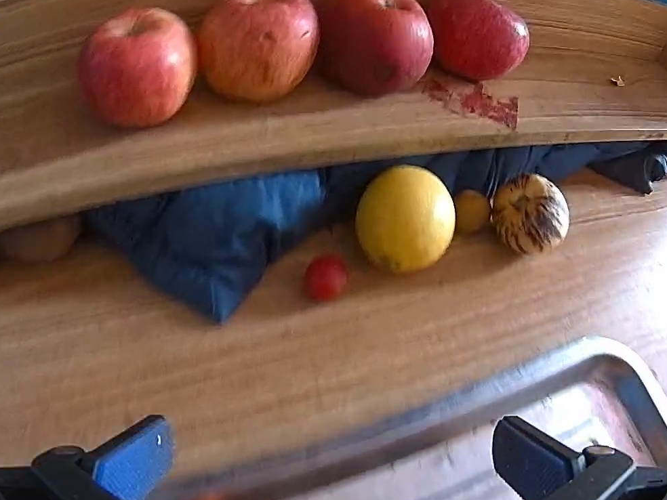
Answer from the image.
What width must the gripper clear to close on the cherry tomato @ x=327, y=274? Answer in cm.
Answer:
2.3cm
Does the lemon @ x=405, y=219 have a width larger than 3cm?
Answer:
Yes
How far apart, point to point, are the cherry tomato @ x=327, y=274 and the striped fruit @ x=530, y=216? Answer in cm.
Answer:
Somewhere around 12.4cm.
